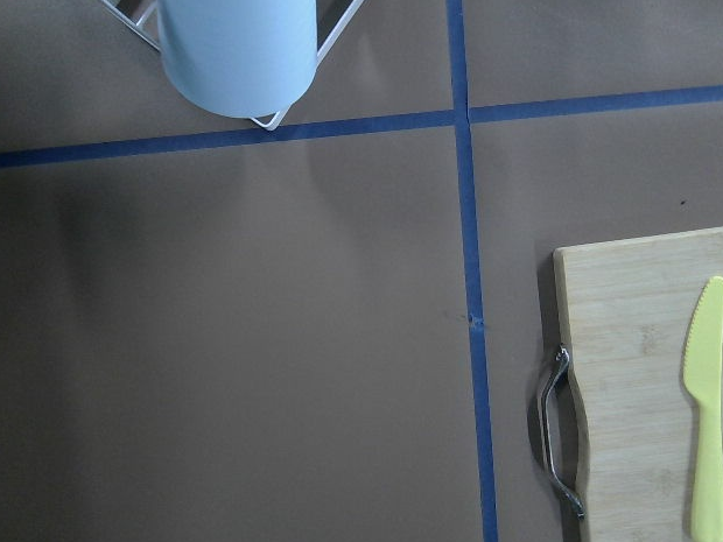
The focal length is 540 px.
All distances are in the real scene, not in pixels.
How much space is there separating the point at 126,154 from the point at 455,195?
8.36 inches

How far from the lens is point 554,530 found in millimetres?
361

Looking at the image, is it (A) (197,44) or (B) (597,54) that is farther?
(B) (597,54)

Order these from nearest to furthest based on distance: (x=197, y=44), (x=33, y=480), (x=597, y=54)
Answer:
(x=197, y=44)
(x=597, y=54)
(x=33, y=480)

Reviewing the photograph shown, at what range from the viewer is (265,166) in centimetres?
34.7

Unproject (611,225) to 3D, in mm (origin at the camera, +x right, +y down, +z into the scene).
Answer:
(159, -29, 345)

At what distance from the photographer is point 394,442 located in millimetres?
358

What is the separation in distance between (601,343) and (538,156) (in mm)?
123

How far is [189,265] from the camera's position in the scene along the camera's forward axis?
35.2 centimetres

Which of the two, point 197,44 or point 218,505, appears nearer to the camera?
point 197,44

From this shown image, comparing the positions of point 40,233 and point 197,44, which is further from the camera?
point 40,233

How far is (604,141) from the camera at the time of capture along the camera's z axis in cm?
34.1

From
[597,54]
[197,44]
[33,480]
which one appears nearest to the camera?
[197,44]

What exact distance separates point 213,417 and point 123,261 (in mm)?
118

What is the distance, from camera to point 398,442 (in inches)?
14.10

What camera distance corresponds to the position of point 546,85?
34.0 centimetres

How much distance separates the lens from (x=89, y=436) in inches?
14.12

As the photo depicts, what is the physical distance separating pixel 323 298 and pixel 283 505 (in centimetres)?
14.1

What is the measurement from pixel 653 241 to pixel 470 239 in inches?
4.34

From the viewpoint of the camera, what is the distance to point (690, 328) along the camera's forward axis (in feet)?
1.092

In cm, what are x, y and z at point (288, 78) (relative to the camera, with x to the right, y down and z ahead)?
(-3.3, -8.7, 24.4)

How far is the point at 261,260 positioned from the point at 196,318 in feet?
0.189

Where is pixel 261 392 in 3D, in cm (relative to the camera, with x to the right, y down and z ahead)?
(-6.6, 8.0, 35.7)
